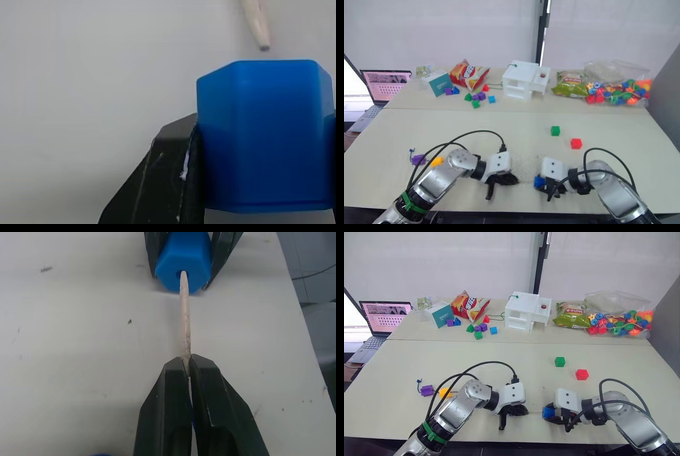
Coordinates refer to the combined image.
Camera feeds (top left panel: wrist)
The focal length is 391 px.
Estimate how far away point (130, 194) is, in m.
0.066
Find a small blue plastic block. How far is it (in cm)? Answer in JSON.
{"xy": [266, 133], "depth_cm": 7.7}
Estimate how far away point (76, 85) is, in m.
0.105
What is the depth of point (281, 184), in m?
0.076
